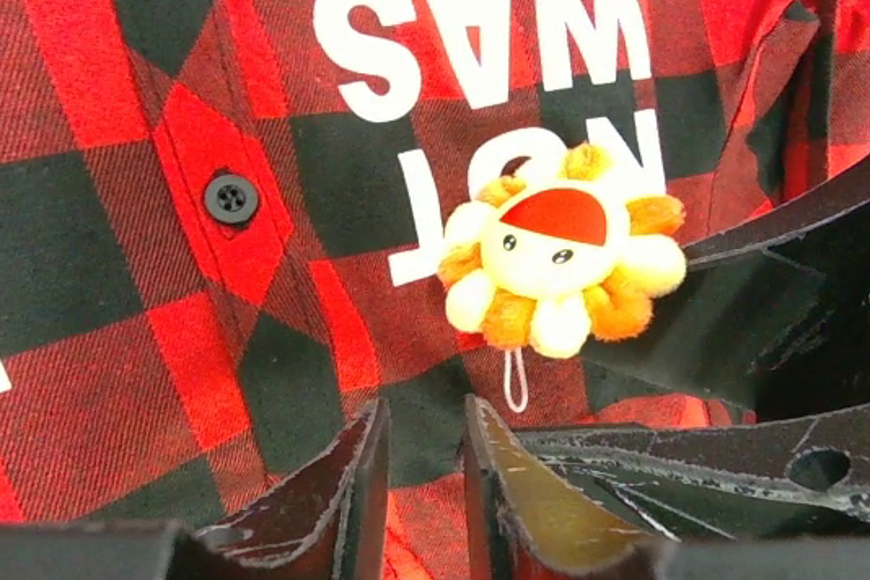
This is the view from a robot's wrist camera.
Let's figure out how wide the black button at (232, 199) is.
~1.2 cm.
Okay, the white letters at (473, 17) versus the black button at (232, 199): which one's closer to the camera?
The black button.
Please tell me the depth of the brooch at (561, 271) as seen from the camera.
~16.0 cm.
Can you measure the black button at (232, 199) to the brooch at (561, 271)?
~8.2 cm.
